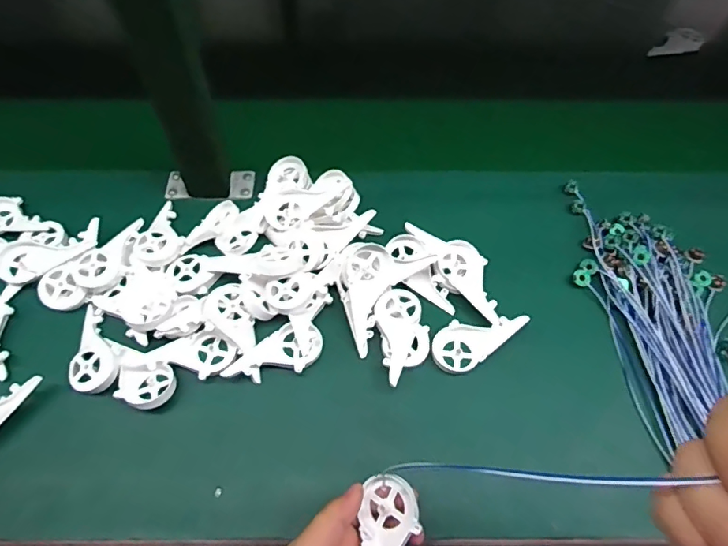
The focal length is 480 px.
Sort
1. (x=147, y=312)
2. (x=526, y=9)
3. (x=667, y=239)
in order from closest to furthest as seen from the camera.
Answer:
(x=147, y=312), (x=667, y=239), (x=526, y=9)

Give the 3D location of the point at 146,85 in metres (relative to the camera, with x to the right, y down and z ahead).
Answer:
(-0.194, -0.167, 0.421)

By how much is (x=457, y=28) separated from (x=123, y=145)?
0.89m

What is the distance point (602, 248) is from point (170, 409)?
1.508 feet

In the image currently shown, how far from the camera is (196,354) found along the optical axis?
0.45 meters

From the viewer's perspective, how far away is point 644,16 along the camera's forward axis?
1085 mm

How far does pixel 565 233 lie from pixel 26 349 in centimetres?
56.2

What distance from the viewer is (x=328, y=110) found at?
78.5 cm

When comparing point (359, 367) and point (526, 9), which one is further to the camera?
point (526, 9)

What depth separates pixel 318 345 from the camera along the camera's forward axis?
0.45 m

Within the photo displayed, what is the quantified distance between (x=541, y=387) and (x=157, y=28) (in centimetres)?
45.7

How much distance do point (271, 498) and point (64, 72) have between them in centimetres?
175.0

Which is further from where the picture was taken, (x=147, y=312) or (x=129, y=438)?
(x=147, y=312)

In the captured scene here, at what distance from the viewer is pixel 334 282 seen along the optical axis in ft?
1.58

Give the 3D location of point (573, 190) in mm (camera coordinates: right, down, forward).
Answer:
(240, -95, 563)

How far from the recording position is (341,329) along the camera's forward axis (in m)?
0.47

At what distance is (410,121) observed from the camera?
0.82m

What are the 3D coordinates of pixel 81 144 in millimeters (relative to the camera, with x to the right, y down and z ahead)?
(-610, -276, 1017)

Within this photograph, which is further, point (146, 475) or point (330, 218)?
point (330, 218)

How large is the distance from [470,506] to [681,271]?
314 mm

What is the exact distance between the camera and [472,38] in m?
1.27

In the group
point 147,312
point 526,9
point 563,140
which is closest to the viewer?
point 147,312

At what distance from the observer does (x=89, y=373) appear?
0.42 m
